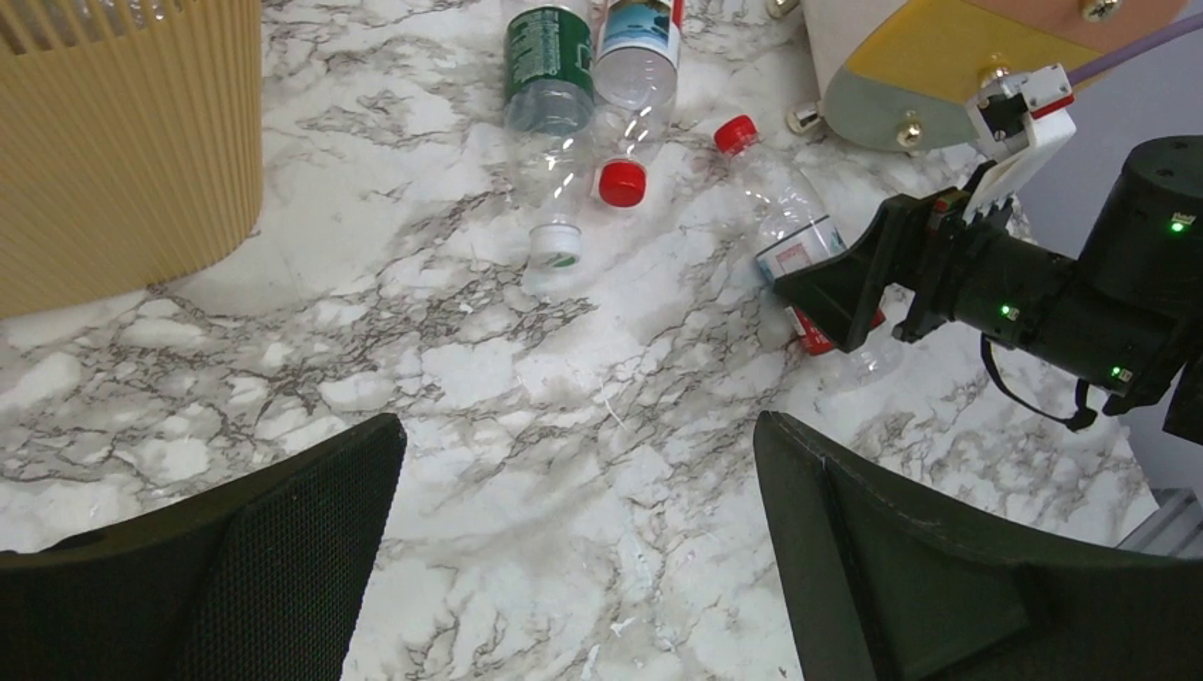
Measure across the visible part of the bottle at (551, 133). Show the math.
Actual size ≈ 5.6 cm
Edges: (507, 134), (590, 133)
Apparent size = √((590 - 507)² + (134 - 133)²) = 83 px
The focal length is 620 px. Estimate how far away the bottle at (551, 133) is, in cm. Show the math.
Depth = focal length × actual size / apparent size = 620 × 5.6 / 83 = 41.8 cm
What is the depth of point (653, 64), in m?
0.433
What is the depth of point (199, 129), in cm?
22.8
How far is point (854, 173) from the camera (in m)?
0.583
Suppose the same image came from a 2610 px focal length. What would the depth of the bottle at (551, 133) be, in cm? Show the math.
Depth = focal length × actual size / apparent size = 2610 × 5.6 / 83 = 176.1 cm
